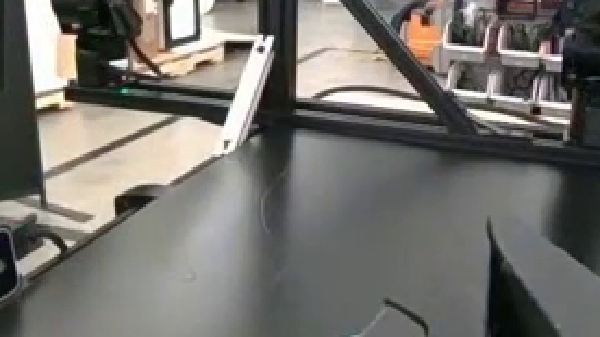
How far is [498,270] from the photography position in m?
0.084

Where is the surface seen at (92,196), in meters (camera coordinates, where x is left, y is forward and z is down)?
(0.772, 2.843, 0.102)

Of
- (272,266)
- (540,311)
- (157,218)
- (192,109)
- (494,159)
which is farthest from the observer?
(192,109)

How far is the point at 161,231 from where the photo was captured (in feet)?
1.857

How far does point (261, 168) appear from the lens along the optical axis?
68.8cm

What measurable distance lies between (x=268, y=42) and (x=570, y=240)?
0.404 metres

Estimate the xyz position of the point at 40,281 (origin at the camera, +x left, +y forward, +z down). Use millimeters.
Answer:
(167, 500, 73)

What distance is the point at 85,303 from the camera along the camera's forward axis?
472 millimetres

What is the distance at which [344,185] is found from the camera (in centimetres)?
64.8

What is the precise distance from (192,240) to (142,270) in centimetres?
5.5

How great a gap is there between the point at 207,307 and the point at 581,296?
40.9cm

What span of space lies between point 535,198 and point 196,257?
30.2 cm

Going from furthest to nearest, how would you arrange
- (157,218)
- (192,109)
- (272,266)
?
(192,109) > (157,218) > (272,266)

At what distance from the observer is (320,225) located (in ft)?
1.890

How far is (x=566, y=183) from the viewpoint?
2.131 ft

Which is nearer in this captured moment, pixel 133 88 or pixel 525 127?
pixel 525 127

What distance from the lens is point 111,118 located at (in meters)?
3.758

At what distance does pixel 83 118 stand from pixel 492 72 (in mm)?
2250

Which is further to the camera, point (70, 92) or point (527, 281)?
point (70, 92)

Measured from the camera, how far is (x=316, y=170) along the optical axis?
689mm

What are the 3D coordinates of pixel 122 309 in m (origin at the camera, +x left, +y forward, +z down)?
(0.106, 0.463, 0.087)

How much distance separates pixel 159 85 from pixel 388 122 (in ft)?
0.969
